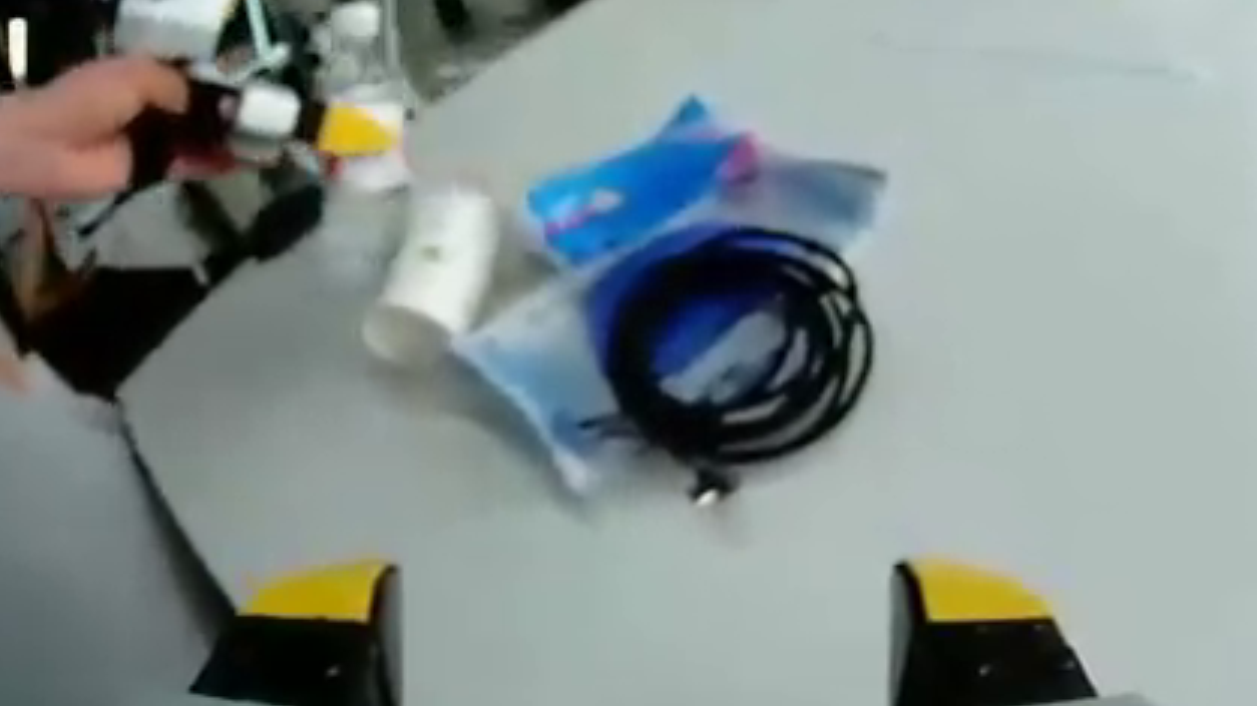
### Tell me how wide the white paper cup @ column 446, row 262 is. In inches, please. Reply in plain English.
It measures about 2.0 in.

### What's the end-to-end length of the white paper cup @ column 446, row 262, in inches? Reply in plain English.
around 3.9 in

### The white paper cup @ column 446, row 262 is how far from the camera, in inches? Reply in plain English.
It's about 12.1 in away.

